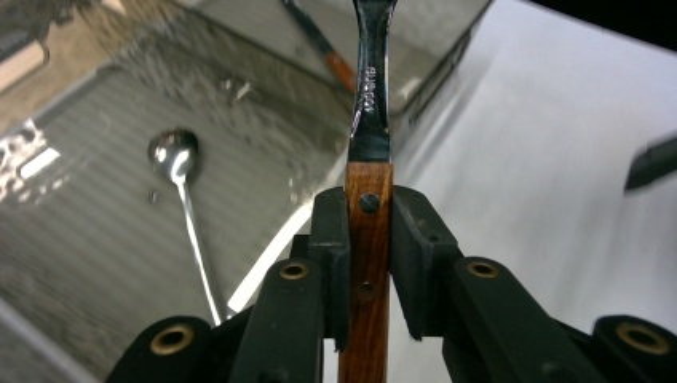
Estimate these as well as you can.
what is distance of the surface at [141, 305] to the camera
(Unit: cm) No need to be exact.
22 cm

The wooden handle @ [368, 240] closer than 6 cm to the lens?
no

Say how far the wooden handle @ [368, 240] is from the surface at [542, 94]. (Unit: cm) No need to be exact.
30 cm

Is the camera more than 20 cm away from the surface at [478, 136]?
yes

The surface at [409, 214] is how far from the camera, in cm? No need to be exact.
8 cm

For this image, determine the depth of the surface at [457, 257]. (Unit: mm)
73 mm

